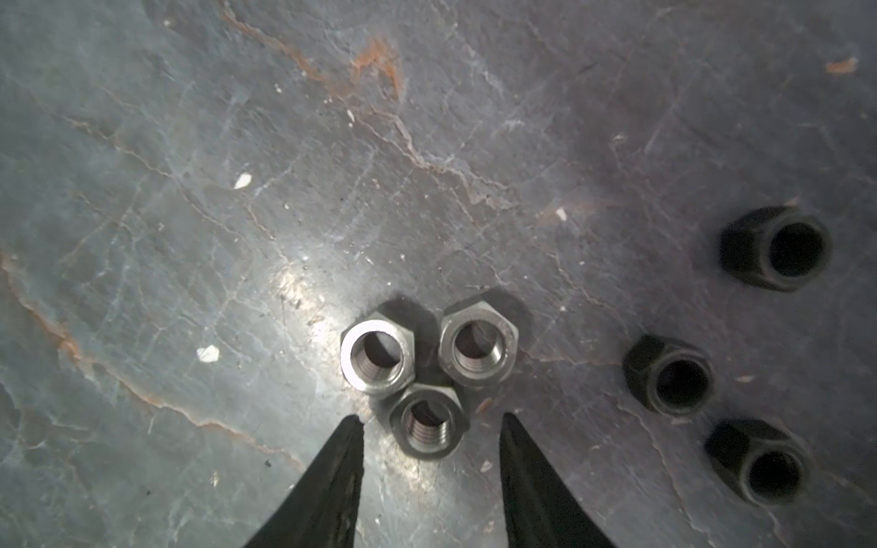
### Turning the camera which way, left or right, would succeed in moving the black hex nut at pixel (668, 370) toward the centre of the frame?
right

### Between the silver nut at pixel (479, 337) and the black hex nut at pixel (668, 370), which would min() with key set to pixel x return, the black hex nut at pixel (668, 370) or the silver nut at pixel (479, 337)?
the silver nut

